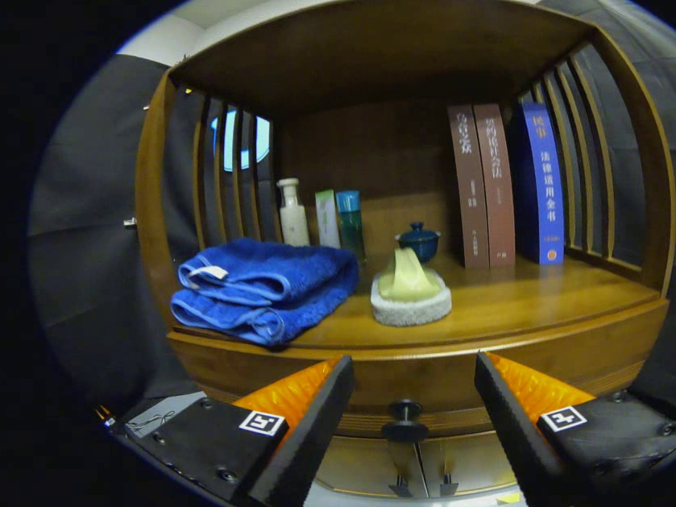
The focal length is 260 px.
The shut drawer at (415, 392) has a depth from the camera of 17 centimeters.
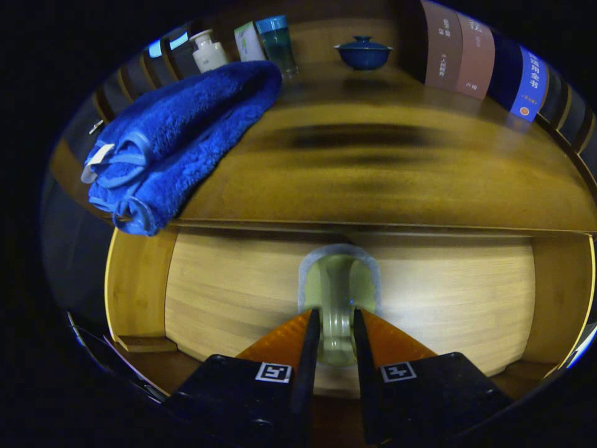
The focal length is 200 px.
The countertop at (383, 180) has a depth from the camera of 9 centimeters.
